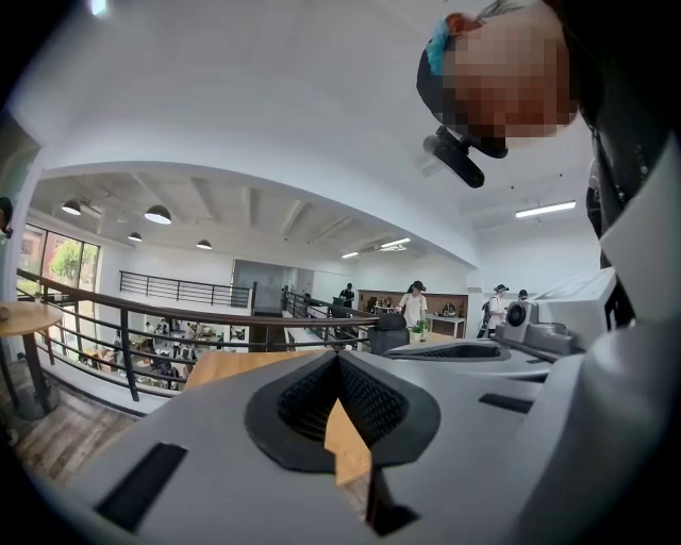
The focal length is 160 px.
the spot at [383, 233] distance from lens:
5.18 m
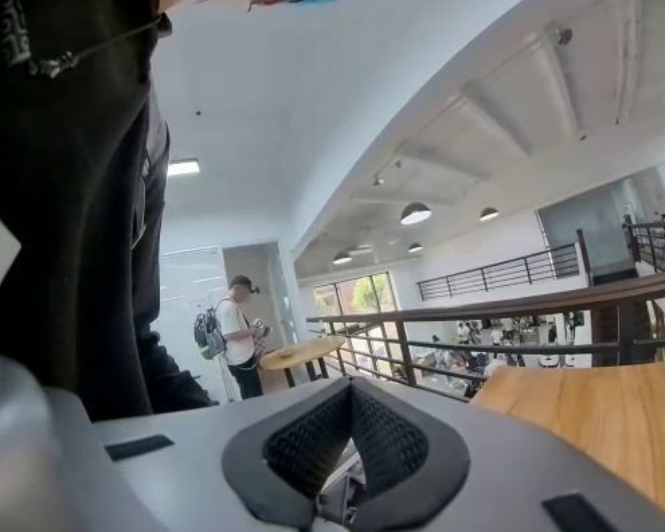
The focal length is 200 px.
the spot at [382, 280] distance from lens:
6.94 m
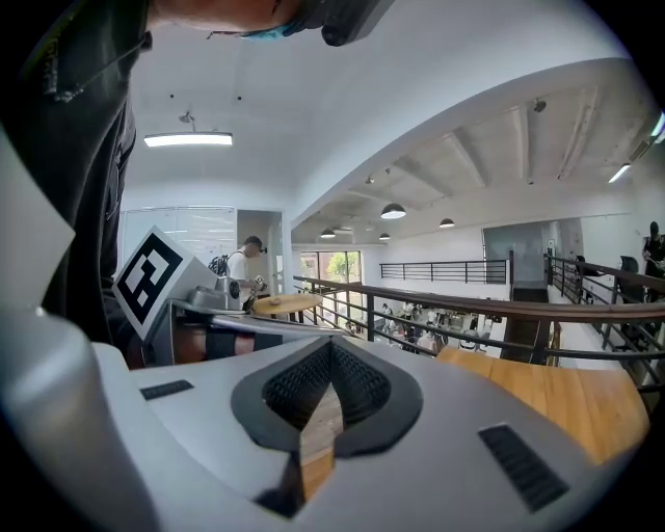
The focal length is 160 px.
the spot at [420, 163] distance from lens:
3.39 m
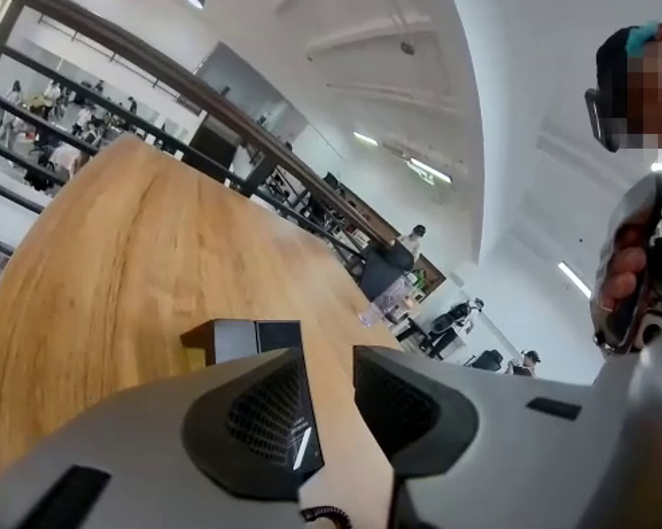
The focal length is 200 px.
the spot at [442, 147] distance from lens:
3.62 m
